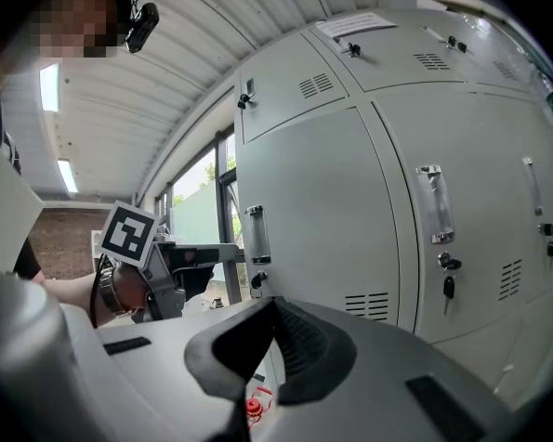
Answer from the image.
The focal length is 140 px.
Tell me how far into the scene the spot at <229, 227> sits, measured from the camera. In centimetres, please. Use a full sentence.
The depth of the spot at <229, 227> is 139.9cm.

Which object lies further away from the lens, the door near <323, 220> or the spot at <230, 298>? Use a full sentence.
Of the two, the door near <323, 220> and the spot at <230, 298>, the farther is the spot at <230, 298>.

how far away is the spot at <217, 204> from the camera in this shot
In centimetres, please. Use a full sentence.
Measured from the camera, the spot at <217, 204> is 141.2cm away.

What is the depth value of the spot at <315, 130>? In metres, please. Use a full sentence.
The spot at <315, 130> appears at a camera distance of 0.232m.

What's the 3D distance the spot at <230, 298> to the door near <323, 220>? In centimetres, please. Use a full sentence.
From the spot at <230, 298> to the door near <323, 220> it is 142.2cm.

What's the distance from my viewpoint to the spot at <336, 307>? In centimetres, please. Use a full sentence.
From the lens, the spot at <336, 307> is about 19.2cm away.

